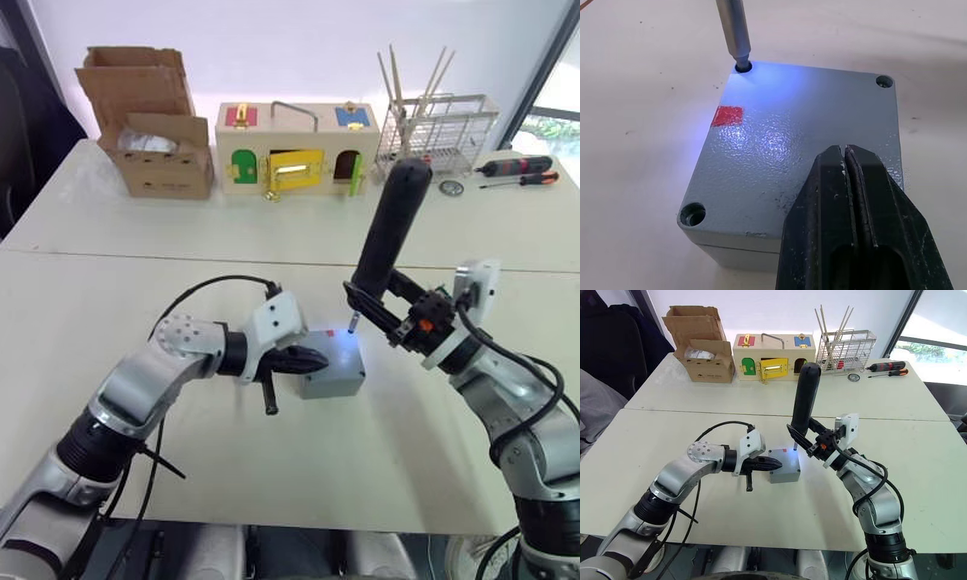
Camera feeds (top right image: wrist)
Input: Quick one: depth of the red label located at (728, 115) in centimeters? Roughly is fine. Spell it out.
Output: Eleven centimetres
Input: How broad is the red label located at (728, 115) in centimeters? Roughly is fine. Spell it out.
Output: One centimetre
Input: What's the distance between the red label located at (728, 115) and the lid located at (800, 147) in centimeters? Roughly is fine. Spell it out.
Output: Three centimetres
